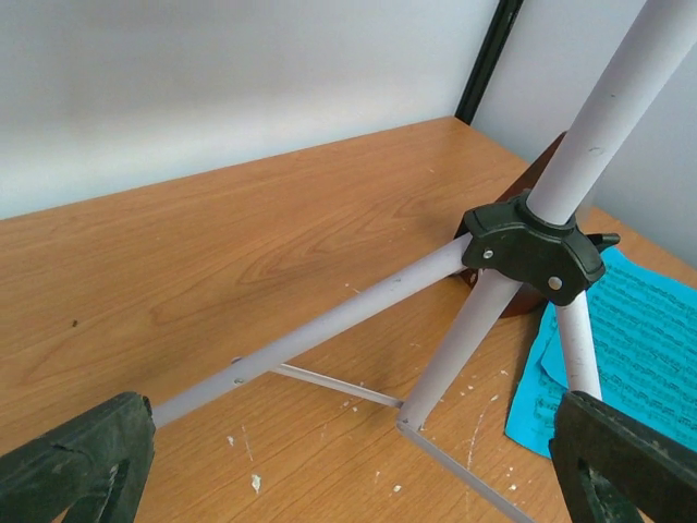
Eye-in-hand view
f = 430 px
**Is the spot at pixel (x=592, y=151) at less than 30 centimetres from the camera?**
Yes

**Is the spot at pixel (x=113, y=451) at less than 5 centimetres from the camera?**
No

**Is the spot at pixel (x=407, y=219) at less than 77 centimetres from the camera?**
Yes

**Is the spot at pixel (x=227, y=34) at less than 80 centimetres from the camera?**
Yes

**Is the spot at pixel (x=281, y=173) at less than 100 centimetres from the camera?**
Yes

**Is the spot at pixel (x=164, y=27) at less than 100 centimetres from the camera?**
Yes

